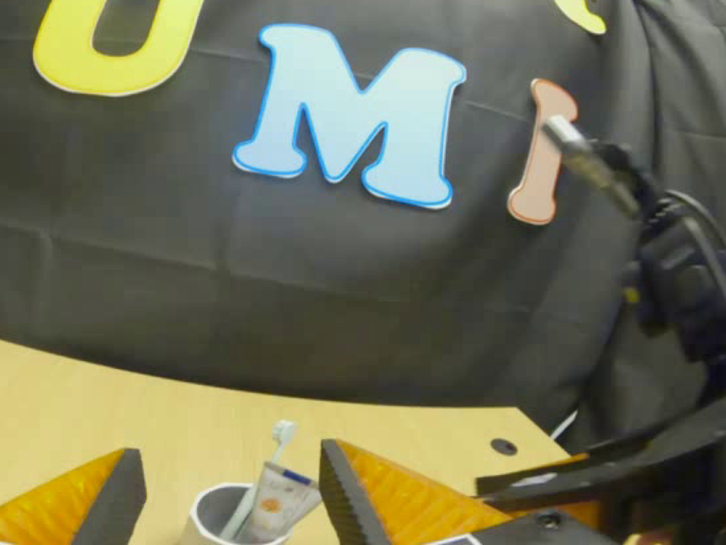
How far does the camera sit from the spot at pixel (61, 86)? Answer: 545 mm or so.
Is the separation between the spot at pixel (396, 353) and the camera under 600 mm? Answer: No
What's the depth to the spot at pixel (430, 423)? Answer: 780 mm from the camera.
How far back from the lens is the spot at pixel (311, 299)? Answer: The camera is 744 mm from the spot at pixel (311, 299).
